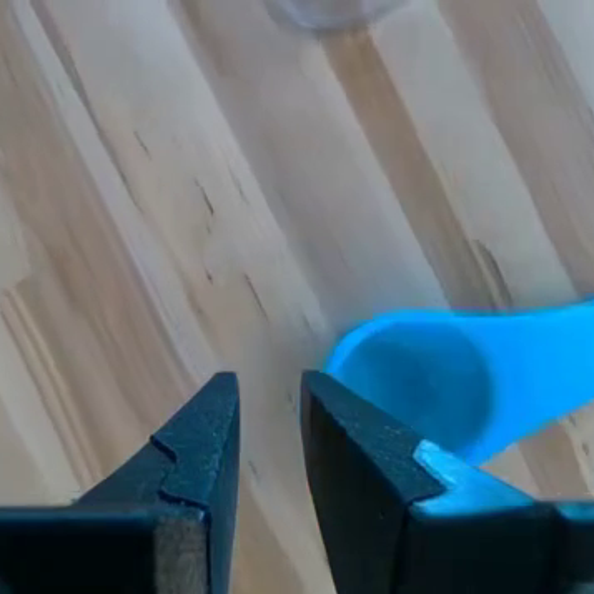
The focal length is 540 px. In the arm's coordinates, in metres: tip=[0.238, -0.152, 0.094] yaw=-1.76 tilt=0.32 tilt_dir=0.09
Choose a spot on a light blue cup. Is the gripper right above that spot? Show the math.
Light blue cup: pixel (463, 373)
Where the gripper would land: (274, 333)
Gap right in the image ≈ 0.065 m
Gap up in the image ≈ -0.010 m
Image right, in the arm's axes = (cos(yaw), sin(yaw)) = (cos(-1.76), sin(-1.76)) = (-0.188, -0.982)
Image up, in the arm's axes = (-sin(yaw), cos(yaw)) = (0.982, -0.188)
Move = gap right * image right + gap up * image up = 0.065 * (-0.188, -0.982) + (-0.010) * (0.982, -0.188) = (-0.022, -0.062) m
Target = tip + move = (0.238, -0.152) + (-0.022, -0.062) = (0.216, -0.214) m
Distance to move = sqrt((-0.022)^2 + (-0.062)^2) = 0.066 m
Lined up (within 0.02 m)? 0.066 >= 0.02, so no
